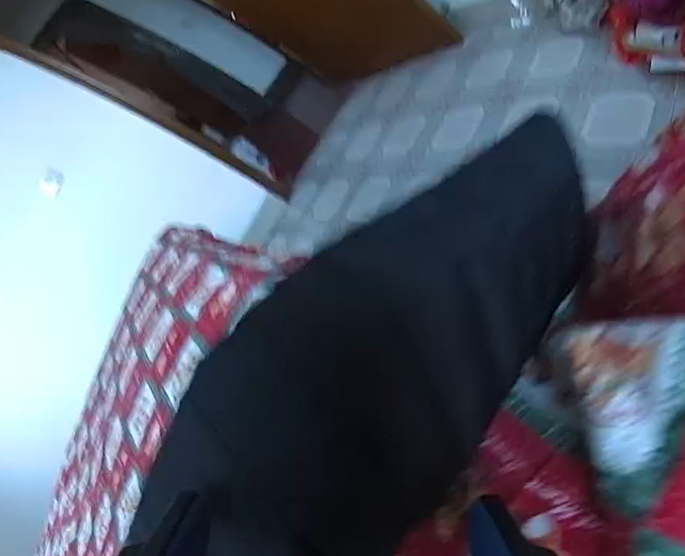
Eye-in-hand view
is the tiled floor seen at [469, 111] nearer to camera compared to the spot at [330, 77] yes
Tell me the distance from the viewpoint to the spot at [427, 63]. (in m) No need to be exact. 1.95 metres
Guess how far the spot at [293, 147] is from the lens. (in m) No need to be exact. 2.68 metres
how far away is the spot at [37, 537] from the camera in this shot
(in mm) 1617 millimetres
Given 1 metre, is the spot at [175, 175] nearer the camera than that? no
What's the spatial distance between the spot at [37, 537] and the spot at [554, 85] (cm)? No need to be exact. 274 centimetres
